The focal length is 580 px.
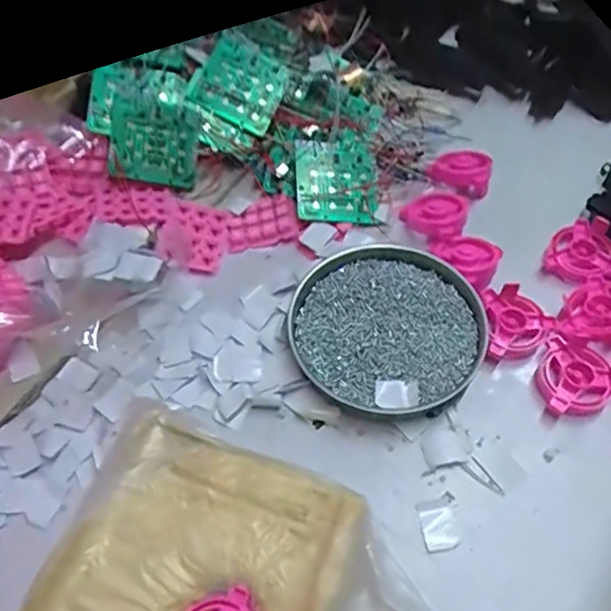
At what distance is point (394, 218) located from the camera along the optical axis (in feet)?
1.584

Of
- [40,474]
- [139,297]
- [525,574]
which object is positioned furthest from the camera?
[139,297]

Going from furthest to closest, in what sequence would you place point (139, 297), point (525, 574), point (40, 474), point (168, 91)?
point (168, 91) > point (139, 297) > point (40, 474) > point (525, 574)

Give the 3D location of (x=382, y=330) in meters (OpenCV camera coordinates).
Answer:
(0.056, 0.018, 0.423)

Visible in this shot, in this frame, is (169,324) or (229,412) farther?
(169,324)

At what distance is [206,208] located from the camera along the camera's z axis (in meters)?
0.490

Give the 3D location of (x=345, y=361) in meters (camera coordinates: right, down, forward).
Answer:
(0.028, 0.040, 0.412)

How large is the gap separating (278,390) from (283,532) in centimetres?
9.8

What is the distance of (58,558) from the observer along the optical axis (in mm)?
323

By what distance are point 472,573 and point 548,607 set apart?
0.142ft

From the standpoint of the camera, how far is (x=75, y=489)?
0.382 meters

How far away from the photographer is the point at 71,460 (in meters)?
0.387

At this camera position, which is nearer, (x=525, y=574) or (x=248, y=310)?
(x=525, y=574)

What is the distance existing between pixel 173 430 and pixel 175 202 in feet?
0.673

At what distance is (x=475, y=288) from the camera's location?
42.7cm

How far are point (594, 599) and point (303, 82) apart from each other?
17.85 inches

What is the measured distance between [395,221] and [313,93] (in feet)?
0.457

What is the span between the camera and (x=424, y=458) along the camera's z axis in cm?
37.6

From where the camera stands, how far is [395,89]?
0.560 metres

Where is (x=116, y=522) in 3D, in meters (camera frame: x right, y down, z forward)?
(-0.111, 0.128, 0.340)

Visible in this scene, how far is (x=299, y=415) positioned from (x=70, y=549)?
6.30 inches

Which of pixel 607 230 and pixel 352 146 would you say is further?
pixel 352 146

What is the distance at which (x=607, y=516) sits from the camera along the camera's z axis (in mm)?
352
